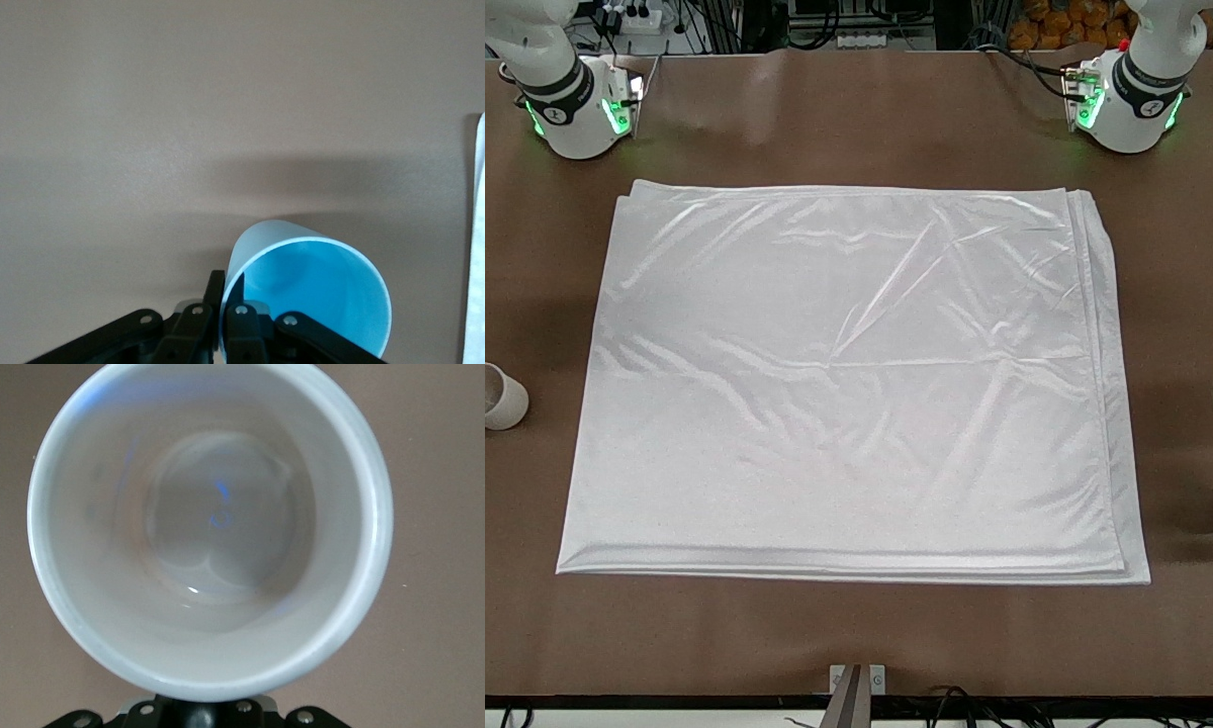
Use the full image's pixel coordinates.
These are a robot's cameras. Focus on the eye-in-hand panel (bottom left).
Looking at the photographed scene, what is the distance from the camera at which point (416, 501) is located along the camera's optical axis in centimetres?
18.0

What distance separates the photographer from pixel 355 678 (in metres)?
0.188

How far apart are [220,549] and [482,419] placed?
0.141 meters

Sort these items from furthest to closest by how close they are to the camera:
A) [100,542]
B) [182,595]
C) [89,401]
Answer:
1. [182,595]
2. [100,542]
3. [89,401]

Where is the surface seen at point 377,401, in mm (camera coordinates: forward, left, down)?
(175, -65, -69)

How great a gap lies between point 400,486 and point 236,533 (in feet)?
0.274

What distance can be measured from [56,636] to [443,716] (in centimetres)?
20.5

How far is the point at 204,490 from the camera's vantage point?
175 millimetres

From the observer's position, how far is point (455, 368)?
0.175m

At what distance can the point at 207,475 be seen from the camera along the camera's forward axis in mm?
174

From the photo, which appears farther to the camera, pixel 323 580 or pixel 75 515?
pixel 323 580

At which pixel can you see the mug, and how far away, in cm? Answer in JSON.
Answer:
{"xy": [207, 511], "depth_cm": 17.6}

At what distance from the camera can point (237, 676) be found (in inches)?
3.90

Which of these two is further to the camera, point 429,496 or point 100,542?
point 429,496

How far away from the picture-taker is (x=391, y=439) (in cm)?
17.7

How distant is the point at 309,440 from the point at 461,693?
156 mm

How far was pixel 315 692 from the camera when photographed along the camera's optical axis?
188 millimetres

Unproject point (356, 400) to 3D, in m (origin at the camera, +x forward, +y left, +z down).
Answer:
(0.175, -0.054, -0.070)
